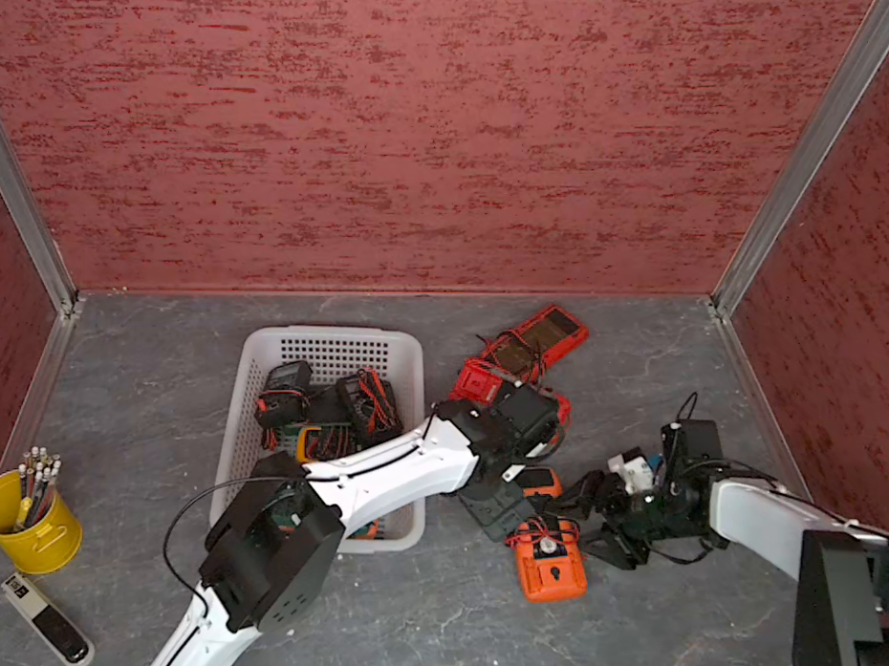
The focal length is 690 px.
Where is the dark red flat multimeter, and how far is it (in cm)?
(538, 341), 112.8 cm
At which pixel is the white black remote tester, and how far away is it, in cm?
(35, 610), 83.1 cm
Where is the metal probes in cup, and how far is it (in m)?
(39, 468), 0.809 m
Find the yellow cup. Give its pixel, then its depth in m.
(47, 546), 0.858 m
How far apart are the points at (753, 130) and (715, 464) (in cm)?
55.3
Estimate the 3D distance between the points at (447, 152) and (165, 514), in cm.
66.9
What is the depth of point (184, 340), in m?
1.17
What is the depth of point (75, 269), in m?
1.24
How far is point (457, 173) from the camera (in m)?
1.07
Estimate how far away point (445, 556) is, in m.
0.93
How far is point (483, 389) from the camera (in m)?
1.04
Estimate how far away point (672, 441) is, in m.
0.80
